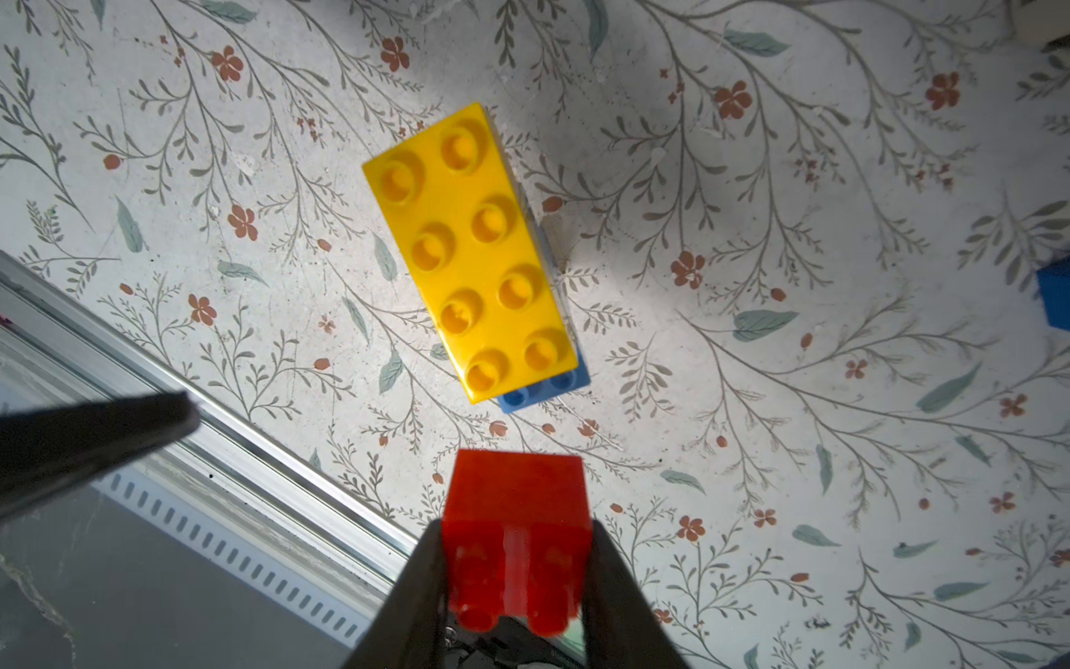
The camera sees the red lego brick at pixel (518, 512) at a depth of 0.083 m.
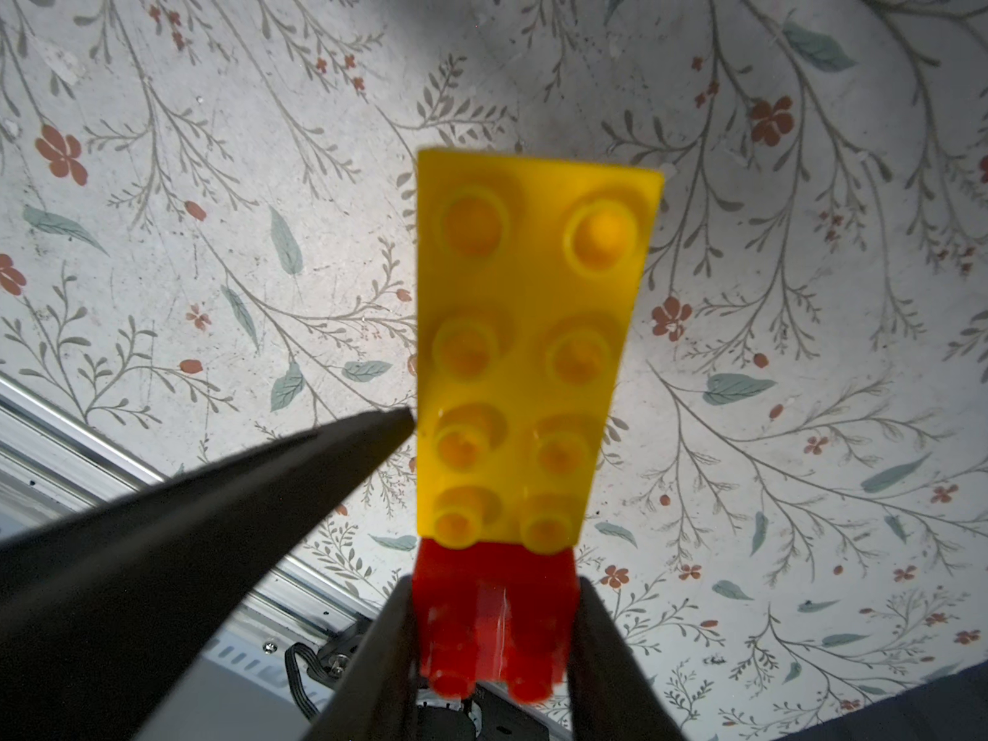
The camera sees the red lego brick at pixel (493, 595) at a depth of 0.079 m.
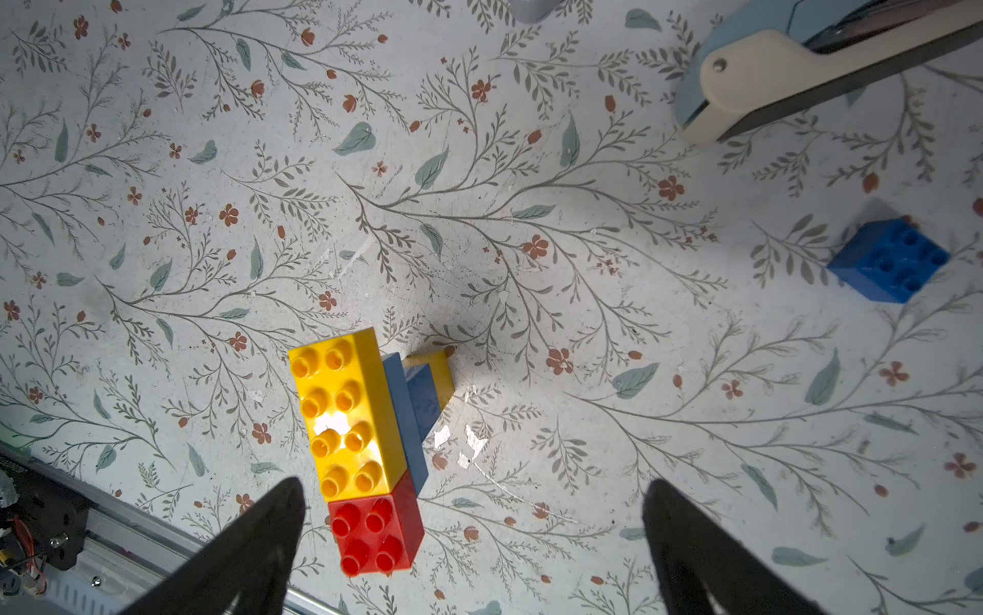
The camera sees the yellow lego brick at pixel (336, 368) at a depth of 0.142 m.
